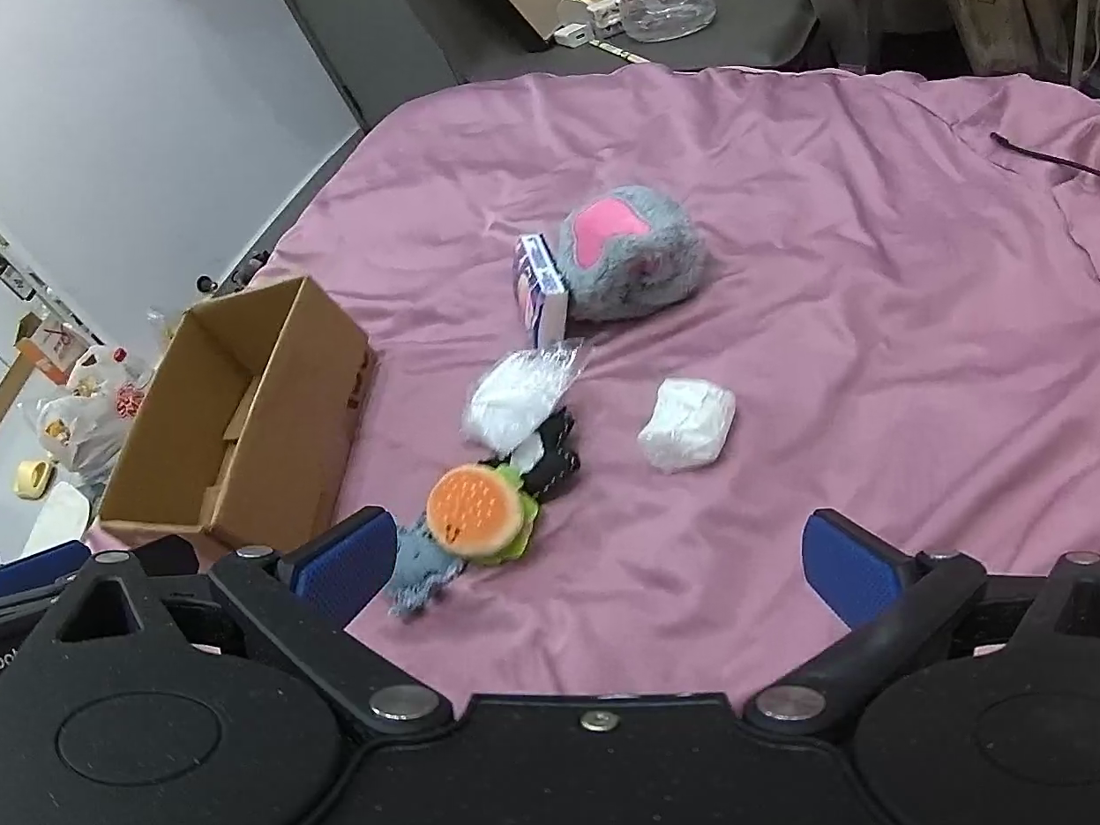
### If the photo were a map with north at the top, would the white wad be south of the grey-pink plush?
yes

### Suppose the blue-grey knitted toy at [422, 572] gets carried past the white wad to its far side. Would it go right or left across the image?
right

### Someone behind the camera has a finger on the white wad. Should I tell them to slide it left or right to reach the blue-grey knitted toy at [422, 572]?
left

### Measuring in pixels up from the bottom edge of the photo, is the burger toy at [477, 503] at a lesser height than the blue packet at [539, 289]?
yes

